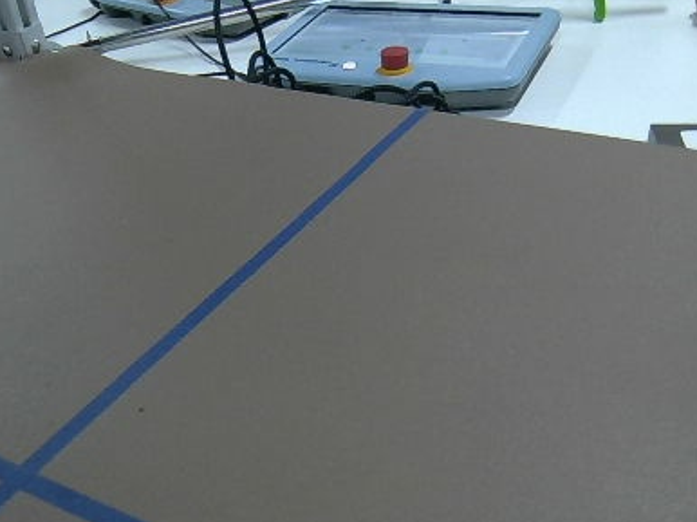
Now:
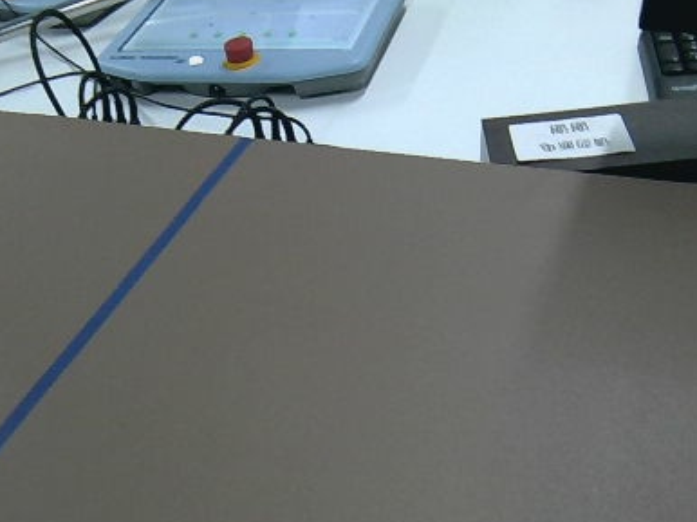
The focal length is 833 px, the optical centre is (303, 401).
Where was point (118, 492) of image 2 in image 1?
[305, 385]
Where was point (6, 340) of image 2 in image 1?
[185, 251]
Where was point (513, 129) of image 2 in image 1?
[685, 134]
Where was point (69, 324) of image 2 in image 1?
[249, 244]
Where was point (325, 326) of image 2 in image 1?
[515, 266]
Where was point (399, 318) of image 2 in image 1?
[593, 266]
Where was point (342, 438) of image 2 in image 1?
[540, 360]
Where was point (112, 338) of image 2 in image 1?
[294, 259]
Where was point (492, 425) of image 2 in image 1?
out of view
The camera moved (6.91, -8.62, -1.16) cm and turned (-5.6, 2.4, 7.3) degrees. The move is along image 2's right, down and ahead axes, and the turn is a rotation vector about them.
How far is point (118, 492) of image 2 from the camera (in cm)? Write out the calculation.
Same point in image 1: (305, 385)
Lens distortion: small
Corrected for the turn = (305, 385) rotated by (5.6, -2.4, -7.3) degrees = (263, 305)
Shift in y = 305 − 492 = -187 px
Pixels from centre = 305 − 401 = -96 px
Depth = (focal length × move down − pixels from centre × move ahead) / shift = (833 × (-8.62) − (-96) × (-1.16)) / (-187) = (-7180.46 − 111.36) / (-187) = -7291.82 / (-187) = 39.0 cm
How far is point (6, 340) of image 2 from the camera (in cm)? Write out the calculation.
Same point in image 1: (185, 251)
Lens distortion: small
Corrected for the turn = (185, 251) rotated by (5.6, -2.4, -7.3) degrees = (122, 183)
Shift in y = 183 − 340 = -157 px
Pixels from centre = 183 − 401 = -218 px
Depth = (focal length × move down − pixels from centre × move ahead) / shift = (833 × (-8.62) − (-218) × (-1.16)) / (-157) = (-7180.46 − 252.88) / (-157) = -7433.34 / (-157) = 47.3 cm
